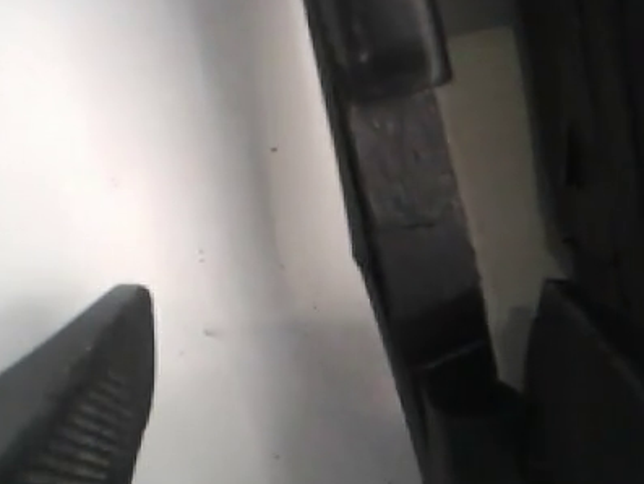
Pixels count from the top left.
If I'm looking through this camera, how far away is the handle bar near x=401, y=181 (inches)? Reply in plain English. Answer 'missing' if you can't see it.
The handle bar near x=401, y=181 lies at roughly 4.5 inches from the camera.
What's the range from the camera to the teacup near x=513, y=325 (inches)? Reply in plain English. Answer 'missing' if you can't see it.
missing
